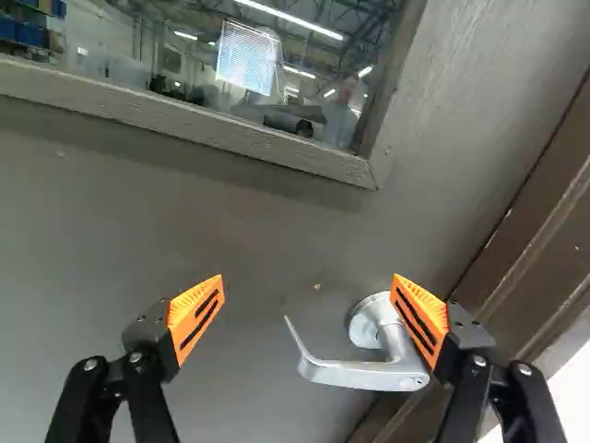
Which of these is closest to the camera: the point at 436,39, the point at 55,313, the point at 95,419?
the point at 95,419

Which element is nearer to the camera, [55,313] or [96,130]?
[96,130]

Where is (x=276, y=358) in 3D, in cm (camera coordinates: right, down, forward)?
(-3.3, 15.7, 26.9)

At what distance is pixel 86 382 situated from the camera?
91mm

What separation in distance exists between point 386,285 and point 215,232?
181 mm

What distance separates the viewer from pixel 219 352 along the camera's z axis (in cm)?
25.5

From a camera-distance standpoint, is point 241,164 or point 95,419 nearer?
point 95,419

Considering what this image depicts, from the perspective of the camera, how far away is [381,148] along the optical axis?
0.542 feet

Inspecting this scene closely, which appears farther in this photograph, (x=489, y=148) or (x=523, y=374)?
(x=489, y=148)

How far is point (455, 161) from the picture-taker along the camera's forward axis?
184 millimetres

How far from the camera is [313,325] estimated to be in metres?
0.250

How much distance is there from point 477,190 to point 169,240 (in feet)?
0.911

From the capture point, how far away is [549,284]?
0.172 m

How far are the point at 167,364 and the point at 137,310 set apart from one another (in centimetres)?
14.4

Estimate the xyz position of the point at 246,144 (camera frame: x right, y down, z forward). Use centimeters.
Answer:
(-4.0, -6.1, 15.6)

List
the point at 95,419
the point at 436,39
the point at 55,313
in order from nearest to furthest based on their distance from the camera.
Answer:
the point at 95,419, the point at 436,39, the point at 55,313

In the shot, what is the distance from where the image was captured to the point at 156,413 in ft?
0.269

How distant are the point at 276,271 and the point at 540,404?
18.2 centimetres

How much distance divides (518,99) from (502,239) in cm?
12.0

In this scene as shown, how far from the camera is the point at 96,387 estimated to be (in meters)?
0.093

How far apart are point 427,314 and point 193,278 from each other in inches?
7.69

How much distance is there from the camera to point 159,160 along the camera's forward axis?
164 millimetres

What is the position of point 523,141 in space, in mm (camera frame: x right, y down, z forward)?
(186, -75, 182)
